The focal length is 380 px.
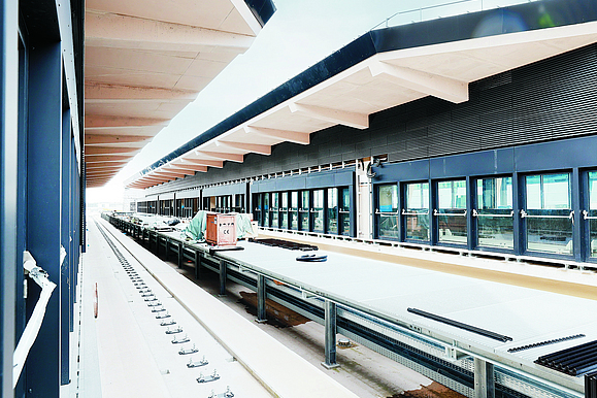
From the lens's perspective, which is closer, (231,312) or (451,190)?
(231,312)

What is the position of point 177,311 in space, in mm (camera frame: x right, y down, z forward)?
(-756, 705, 2381)

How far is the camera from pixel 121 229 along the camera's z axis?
2065cm

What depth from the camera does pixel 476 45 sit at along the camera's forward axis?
617 cm

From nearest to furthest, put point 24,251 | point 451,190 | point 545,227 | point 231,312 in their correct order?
1. point 24,251
2. point 231,312
3. point 545,227
4. point 451,190

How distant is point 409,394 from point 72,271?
130 inches

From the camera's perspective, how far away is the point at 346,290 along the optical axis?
10.8 ft

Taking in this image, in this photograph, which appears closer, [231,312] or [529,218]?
[231,312]

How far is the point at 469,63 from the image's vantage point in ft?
22.5

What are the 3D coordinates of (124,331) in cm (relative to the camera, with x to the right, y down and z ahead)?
(-95, 72, 207)

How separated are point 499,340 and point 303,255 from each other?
3.43 metres

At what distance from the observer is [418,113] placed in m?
9.07

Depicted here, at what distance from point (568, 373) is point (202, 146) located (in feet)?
50.4

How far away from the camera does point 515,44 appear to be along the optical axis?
6.05 metres

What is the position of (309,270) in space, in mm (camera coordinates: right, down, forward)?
(122, 795, 4273)

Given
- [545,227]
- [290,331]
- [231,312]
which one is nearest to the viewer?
[231,312]

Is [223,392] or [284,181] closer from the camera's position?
[223,392]

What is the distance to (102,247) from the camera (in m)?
7.68

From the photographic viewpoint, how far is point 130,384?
1.37 metres

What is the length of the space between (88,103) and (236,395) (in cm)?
568

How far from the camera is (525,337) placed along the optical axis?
2.13 m

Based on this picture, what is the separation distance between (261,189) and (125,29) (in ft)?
42.5

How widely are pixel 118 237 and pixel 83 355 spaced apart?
10295mm
